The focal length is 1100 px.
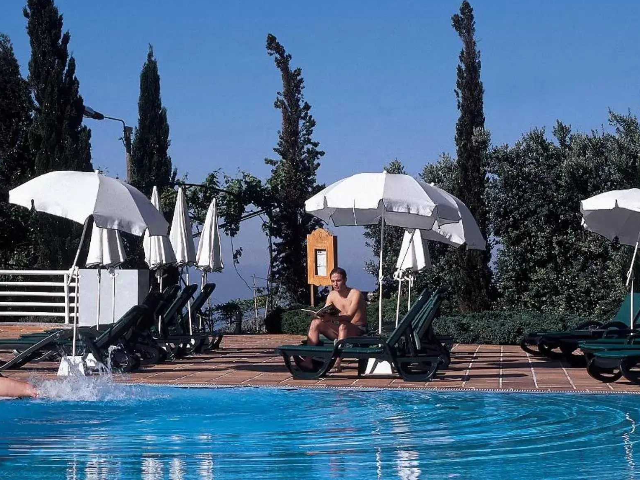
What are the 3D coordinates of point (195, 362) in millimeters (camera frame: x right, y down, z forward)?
(-1697, 1669, 14961)

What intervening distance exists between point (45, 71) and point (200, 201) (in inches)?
223

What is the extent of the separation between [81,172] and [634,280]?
11961 millimetres

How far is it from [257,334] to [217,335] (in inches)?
194

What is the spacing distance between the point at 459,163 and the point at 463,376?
10.9 meters

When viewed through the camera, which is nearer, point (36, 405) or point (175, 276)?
point (36, 405)

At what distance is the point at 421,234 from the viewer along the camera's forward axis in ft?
54.6

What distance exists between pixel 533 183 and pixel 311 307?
5689 millimetres

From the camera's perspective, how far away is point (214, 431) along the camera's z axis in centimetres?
843

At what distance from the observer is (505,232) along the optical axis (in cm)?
2277

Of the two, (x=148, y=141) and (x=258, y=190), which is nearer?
(x=258, y=190)

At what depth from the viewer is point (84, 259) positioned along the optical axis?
2500cm

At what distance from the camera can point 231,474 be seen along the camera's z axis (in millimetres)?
6556

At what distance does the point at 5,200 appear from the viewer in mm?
31287

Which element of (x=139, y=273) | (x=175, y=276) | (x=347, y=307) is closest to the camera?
(x=347, y=307)

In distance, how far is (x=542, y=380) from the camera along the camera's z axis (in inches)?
480

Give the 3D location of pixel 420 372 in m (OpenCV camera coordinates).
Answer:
(1.18, 1.55, 12.86)

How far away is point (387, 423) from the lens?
8.85 m

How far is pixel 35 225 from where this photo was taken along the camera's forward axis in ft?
98.7

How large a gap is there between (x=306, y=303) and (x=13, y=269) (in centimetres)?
791

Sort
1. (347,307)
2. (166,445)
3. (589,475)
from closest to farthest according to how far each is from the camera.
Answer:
(589,475) → (166,445) → (347,307)

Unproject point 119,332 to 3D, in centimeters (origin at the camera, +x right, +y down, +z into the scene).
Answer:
(-236, 109, 1298)

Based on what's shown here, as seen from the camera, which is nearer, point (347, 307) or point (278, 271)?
point (347, 307)
